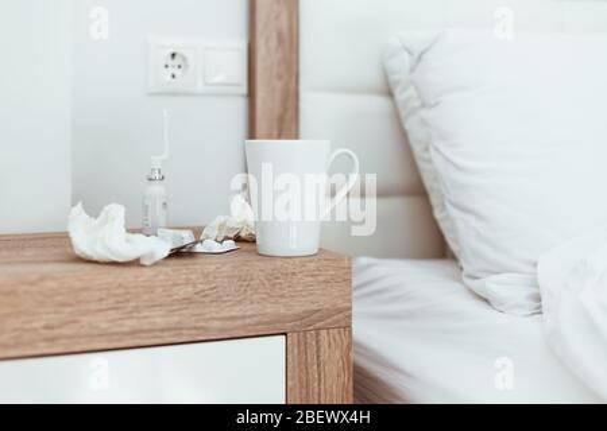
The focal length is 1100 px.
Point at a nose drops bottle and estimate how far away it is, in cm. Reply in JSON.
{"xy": [157, 190], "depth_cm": 125.9}
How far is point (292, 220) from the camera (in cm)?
112.1
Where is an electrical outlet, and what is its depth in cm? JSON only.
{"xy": [197, 66], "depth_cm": 145.3}
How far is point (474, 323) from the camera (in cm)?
122.8
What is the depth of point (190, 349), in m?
1.063
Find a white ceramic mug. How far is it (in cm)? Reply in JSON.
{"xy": [292, 193], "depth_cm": 111.6}
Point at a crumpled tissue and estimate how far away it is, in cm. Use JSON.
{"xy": [112, 237], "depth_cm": 106.5}
